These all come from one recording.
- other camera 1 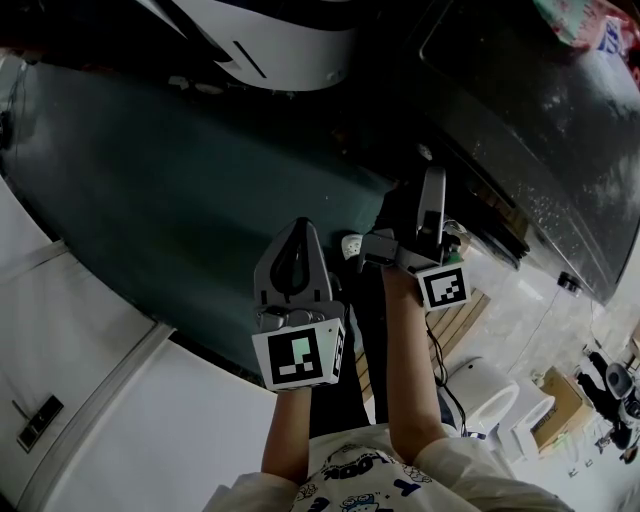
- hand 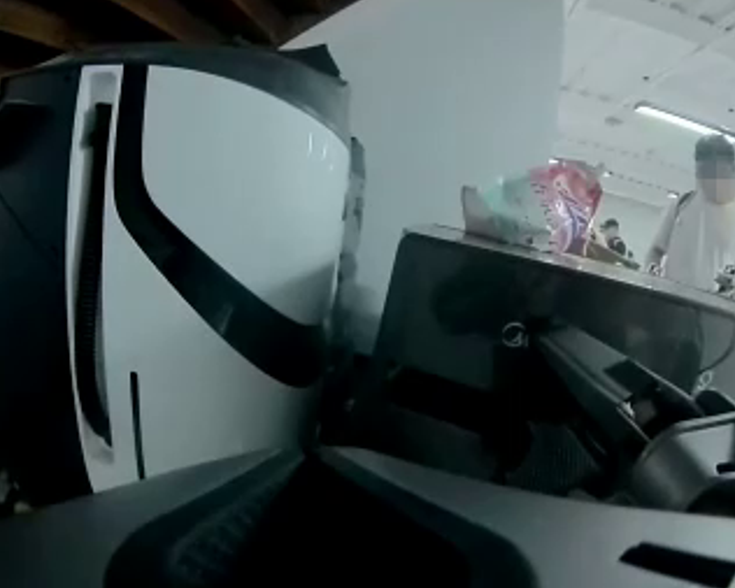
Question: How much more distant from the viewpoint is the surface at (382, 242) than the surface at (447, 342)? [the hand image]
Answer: 151.8 centimeters

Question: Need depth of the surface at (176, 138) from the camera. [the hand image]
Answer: 38.6 centimeters

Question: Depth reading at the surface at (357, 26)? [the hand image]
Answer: 151.7 centimeters

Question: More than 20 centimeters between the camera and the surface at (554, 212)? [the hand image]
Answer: yes

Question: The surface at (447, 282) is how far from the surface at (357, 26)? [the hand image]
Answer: 185.4 centimeters

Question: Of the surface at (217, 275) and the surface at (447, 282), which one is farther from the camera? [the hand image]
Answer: the surface at (217, 275)

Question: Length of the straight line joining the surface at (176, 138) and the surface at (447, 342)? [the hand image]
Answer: 40.8 centimeters

